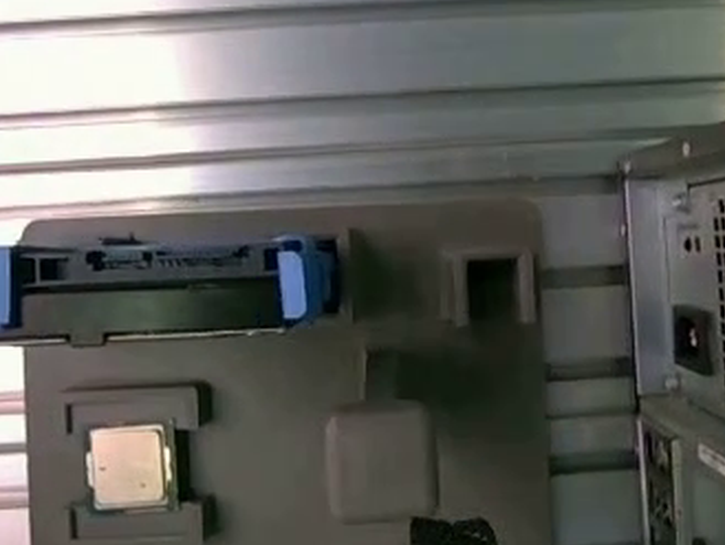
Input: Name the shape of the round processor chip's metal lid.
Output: The chip isn't round; its lid is square.
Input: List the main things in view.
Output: Grey-brown fixture, square chip, dark part with blue ends, metal computer case, ridged metal surface
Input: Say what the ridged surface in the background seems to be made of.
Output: Metal, possibly aluminium
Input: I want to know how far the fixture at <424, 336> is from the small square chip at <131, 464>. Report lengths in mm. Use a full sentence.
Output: The direct distance between the fixture at <424, 336> and the small square chip at <131, 464> works out to 129 millimetres.
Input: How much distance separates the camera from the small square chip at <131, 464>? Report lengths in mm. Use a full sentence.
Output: The camera sees the small square chip at <131, 464> at a depth of 358 millimetres.
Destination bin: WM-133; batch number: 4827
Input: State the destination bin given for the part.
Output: WM-133
